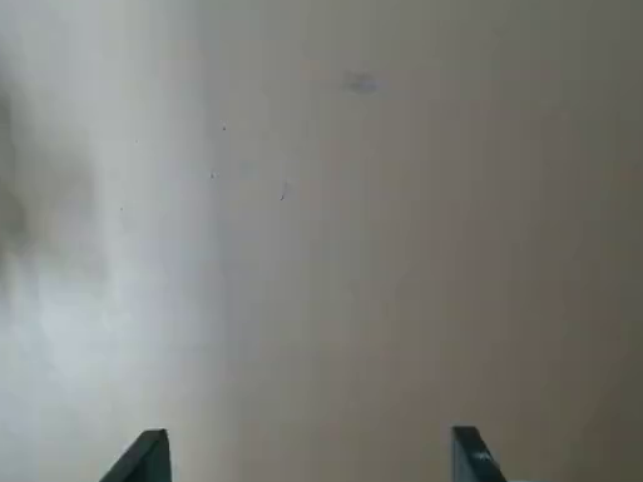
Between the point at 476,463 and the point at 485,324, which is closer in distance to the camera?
the point at 476,463

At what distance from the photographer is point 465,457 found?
0.381 ft

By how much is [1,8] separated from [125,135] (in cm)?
18.9

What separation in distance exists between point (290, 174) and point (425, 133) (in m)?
0.161

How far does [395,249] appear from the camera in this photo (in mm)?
572

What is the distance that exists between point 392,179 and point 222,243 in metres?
0.214

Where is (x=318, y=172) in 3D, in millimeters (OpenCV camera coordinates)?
(-2, -79, 565)

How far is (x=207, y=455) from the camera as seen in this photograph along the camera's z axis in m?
0.626

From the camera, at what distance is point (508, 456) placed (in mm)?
599

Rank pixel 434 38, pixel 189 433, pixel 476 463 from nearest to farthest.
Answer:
pixel 476 463 → pixel 434 38 → pixel 189 433

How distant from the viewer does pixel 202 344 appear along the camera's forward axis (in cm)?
60.4

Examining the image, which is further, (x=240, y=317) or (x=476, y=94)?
(x=240, y=317)

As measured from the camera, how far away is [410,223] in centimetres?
56.6

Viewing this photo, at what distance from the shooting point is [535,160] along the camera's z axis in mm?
547

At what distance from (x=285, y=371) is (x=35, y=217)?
0.353 metres

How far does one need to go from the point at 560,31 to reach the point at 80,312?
64.9cm

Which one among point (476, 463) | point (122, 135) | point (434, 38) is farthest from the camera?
point (122, 135)

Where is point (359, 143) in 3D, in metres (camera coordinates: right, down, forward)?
(0.043, -0.111, 0.557)

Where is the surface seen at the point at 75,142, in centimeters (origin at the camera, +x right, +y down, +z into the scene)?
(-28.5, -11.5, 57.9)

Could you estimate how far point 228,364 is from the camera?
605mm

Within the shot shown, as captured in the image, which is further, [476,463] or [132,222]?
[132,222]

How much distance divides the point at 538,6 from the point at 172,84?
16.24 inches

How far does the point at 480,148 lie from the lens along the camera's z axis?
549mm
